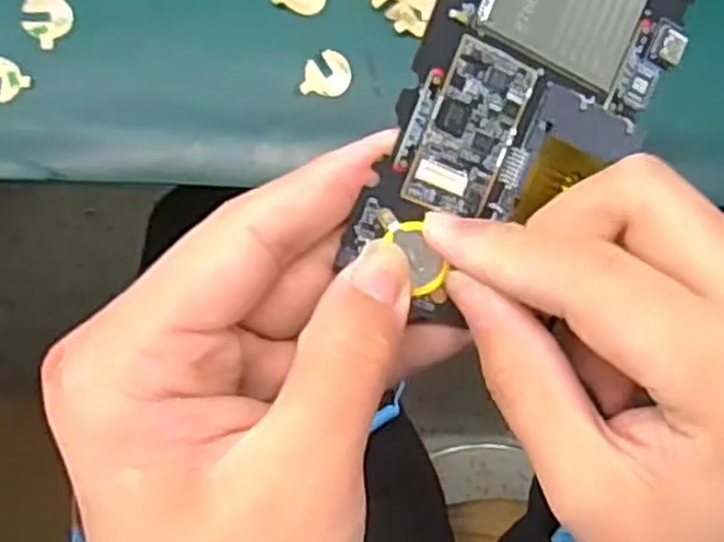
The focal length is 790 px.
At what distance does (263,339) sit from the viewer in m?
0.217

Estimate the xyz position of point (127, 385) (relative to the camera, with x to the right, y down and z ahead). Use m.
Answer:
(-0.047, 0.025, 0.187)

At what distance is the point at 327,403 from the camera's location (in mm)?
186

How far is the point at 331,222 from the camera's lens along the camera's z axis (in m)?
0.209

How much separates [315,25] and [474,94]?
0.489ft

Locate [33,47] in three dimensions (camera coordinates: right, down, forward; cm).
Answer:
(-11.7, -8.3, 35.1)

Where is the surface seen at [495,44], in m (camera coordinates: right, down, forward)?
(0.036, -0.058, 0.205)

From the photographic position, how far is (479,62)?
8.10 inches

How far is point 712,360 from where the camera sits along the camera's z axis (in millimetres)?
155

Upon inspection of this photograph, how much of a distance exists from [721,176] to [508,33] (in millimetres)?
156

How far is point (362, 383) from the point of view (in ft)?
0.620

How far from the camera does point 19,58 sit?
1.151 ft

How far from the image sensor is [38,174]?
348 mm

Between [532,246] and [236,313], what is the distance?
0.071m

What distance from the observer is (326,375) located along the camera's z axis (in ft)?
0.615
